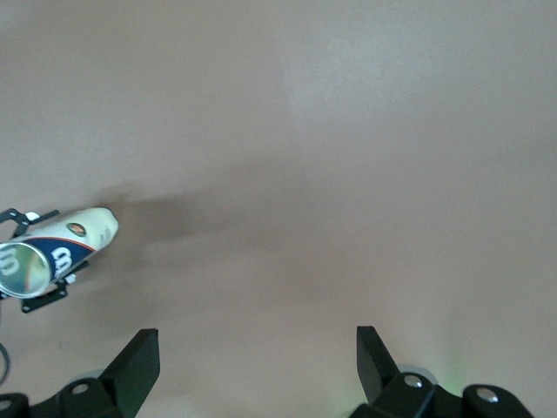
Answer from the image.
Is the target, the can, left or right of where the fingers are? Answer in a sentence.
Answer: To line up with the can, the gripper must shift left.
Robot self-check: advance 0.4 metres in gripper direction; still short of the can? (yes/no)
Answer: No.
